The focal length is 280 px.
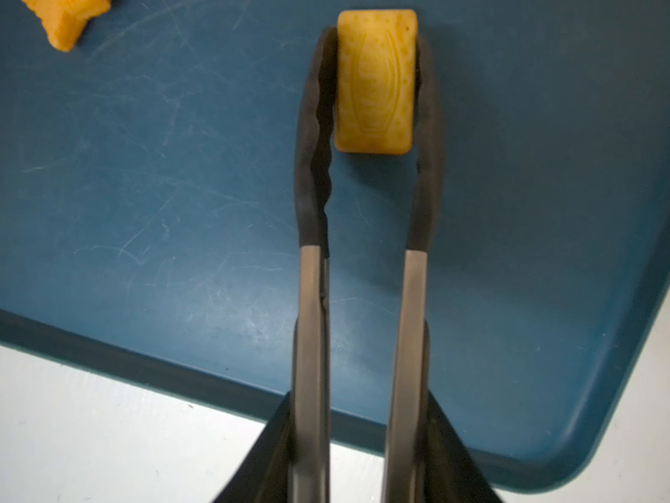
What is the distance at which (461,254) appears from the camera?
0.14 meters

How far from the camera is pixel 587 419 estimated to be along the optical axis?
0.504 feet

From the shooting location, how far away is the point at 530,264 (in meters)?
0.14

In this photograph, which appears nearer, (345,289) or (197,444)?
(345,289)

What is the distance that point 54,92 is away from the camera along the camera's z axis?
143mm

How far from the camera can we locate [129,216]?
149mm

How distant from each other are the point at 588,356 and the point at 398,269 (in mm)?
116

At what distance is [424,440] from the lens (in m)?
0.08

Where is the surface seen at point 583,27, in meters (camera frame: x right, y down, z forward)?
(0.117, -0.099, 0.124)

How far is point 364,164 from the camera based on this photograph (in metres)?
0.14

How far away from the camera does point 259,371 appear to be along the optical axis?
15.9 centimetres

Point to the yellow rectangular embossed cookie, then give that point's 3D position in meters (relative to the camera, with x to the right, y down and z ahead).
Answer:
(375, 83), at (0.018, -0.067, 0.118)

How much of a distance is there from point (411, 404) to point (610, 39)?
7.01 inches

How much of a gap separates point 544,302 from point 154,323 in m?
0.21

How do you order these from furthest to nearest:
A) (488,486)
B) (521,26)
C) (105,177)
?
1. (105,177)
2. (521,26)
3. (488,486)

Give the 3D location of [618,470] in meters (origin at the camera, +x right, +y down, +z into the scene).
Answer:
(0.171, 0.123, 0.161)

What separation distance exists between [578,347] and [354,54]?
0.18m

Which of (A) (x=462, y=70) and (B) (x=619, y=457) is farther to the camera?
(B) (x=619, y=457)
